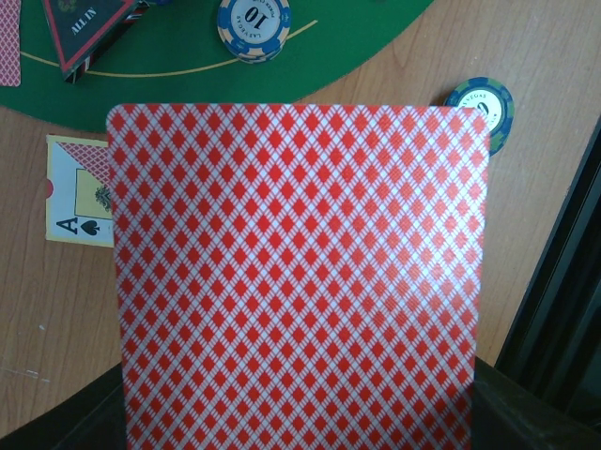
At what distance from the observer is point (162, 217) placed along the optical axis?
6.0 cm

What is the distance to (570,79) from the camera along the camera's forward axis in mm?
220

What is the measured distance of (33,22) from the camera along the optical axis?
22.5 cm

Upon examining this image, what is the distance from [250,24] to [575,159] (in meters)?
0.214

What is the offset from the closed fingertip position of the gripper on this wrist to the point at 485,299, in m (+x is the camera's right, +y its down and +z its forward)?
(0.124, 0.014, 0.147)

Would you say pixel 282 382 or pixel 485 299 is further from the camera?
pixel 485 299

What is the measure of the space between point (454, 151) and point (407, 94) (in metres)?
0.184

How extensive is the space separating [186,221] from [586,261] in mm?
270

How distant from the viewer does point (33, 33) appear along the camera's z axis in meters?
0.226

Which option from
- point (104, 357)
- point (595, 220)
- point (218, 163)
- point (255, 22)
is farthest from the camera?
point (104, 357)

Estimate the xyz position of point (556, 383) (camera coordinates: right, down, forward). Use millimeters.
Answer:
(176, 107, 247)

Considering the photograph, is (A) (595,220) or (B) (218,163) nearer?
(B) (218,163)

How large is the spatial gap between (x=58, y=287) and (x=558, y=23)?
0.361 metres

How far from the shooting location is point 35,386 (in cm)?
26.3

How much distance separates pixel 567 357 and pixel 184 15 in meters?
0.333

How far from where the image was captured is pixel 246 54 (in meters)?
0.209

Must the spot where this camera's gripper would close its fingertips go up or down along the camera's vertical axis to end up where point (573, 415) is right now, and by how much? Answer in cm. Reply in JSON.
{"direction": "down", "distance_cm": 9.2}

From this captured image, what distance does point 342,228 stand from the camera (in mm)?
61

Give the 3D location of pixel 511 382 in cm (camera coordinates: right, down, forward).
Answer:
(3.8, 2.7, 6.4)

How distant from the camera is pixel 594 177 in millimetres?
227

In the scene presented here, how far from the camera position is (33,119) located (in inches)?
9.28

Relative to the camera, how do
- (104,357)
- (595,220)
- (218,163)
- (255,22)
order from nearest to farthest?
(218,163), (255,22), (595,220), (104,357)

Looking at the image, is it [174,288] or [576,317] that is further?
[576,317]

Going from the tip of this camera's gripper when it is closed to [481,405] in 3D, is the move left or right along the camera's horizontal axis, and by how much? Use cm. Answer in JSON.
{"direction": "right", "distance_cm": 3.1}

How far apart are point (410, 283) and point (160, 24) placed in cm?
23.3

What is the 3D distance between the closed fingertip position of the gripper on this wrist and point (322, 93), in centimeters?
17.7

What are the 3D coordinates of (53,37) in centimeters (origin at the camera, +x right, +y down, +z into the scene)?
(-14.5, -11.3, 21.7)
